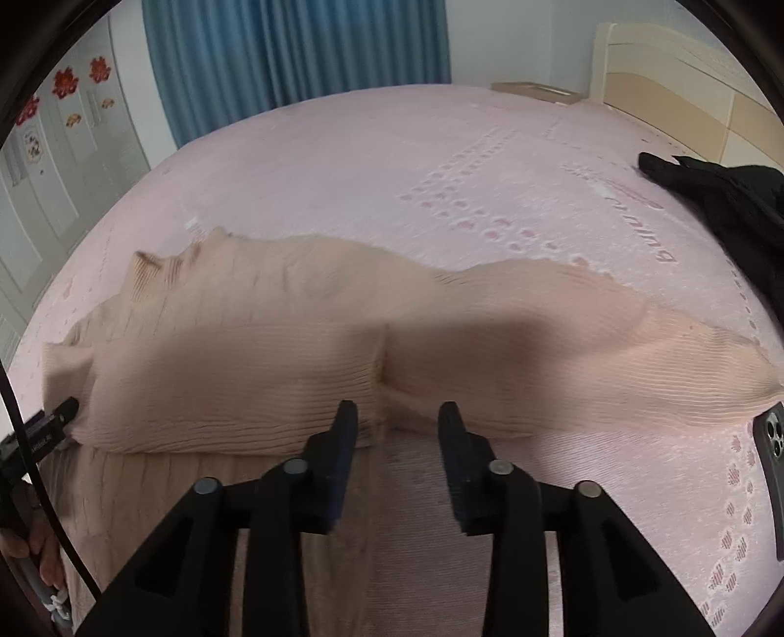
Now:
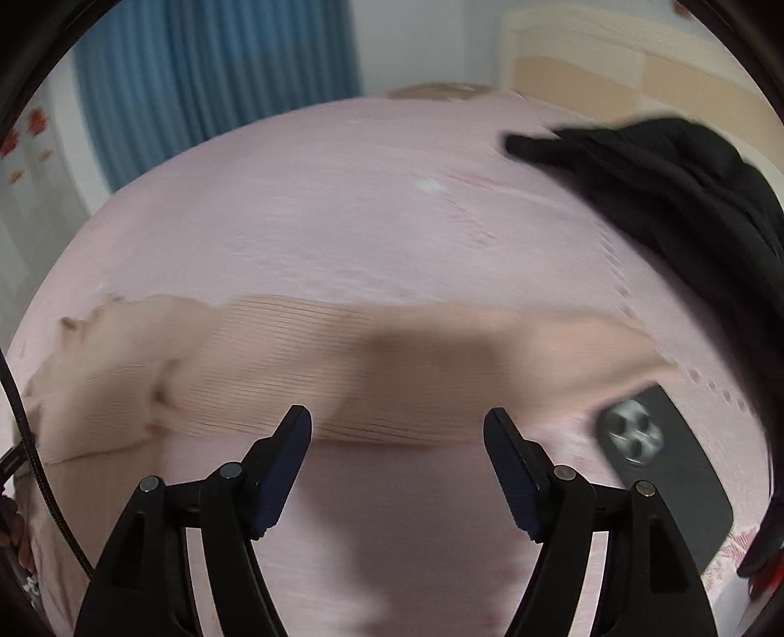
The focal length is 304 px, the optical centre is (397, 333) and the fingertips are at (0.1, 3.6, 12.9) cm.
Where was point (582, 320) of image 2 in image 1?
[742, 344]
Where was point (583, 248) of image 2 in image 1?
[726, 280]
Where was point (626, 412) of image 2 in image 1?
[771, 420]
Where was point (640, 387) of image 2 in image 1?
[774, 403]
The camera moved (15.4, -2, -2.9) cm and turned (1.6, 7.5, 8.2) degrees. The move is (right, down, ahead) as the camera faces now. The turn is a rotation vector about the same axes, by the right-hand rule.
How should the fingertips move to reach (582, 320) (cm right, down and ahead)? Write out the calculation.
Match in image 1: (742, 344)
Lens distortion: too large to triangulate
Estimated depth ≈ 20.5 cm
Right of the camera ≈ 14.4 cm
Down from the camera ≈ -1.0 cm
Offset = (right, down, depth) − fingertips = (14.4, -1.0, 20.5) − (0.1, 3.6, 12.9) = (14.3, -4.6, 7.6) cm
Between the fingers? no
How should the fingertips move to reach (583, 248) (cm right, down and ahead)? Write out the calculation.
Match in image 1: (726, 280)
Lens distortion: too large to triangulate
Estimated depth ≈ 26.5 cm
Right of the camera ≈ 19.5 cm
Down from the camera ≈ -9.0 cm
Offset = (right, down, depth) − fingertips = (19.5, -9.0, 26.5) − (0.1, 3.6, 12.9) = (19.4, -12.6, 13.6) cm
Between the fingers? no
